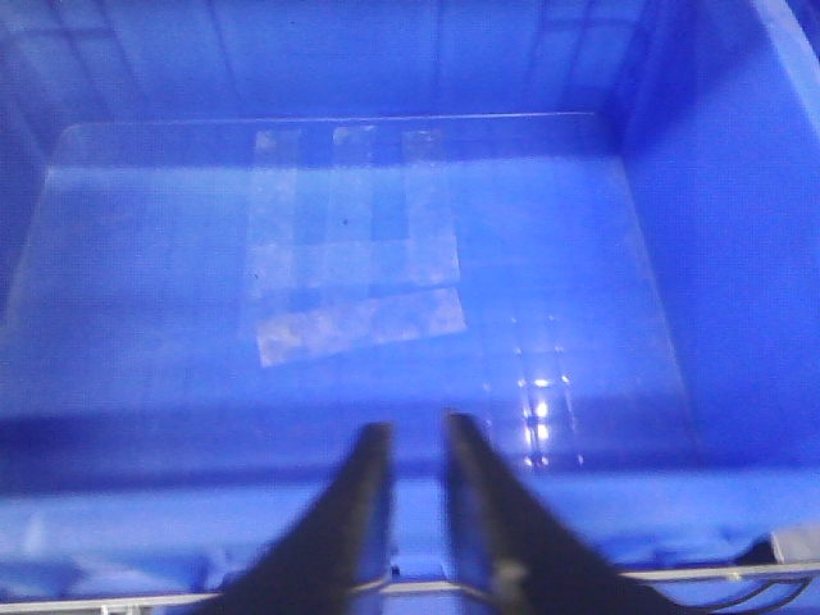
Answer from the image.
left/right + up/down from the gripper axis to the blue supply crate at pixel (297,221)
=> left 3.1 inches and down 1.3 inches
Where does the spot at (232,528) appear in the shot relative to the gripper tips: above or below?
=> below
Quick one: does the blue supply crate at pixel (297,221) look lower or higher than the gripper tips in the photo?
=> higher
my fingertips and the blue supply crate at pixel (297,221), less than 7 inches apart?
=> no
